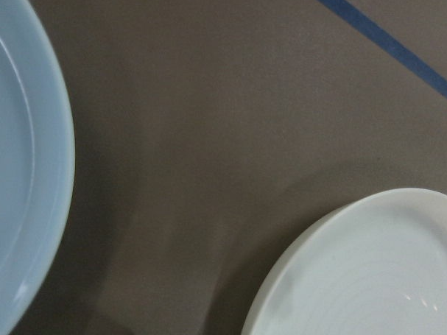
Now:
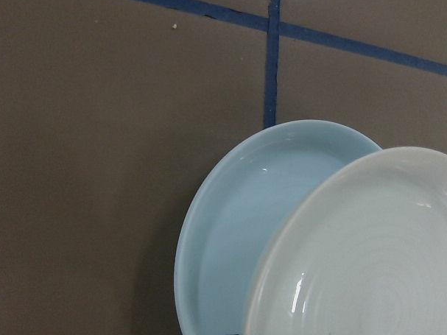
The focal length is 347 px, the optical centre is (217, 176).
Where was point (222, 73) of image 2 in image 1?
out of view
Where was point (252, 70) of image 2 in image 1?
out of view
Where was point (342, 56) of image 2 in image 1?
out of view
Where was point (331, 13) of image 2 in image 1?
out of view
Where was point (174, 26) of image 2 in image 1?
out of view
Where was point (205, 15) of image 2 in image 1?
out of view
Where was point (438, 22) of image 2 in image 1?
out of view
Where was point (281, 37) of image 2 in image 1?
out of view
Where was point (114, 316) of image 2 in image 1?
out of view
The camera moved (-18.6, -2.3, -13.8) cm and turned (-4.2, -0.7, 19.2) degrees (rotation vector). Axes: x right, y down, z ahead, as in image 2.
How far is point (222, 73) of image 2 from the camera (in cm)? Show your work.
Match in image 1: out of view, so can't triangulate
Depth by eye ≈ 22.1 cm
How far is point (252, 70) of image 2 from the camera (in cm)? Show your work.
Match in image 1: out of view, so can't triangulate
Depth by eye ≈ 22.9 cm
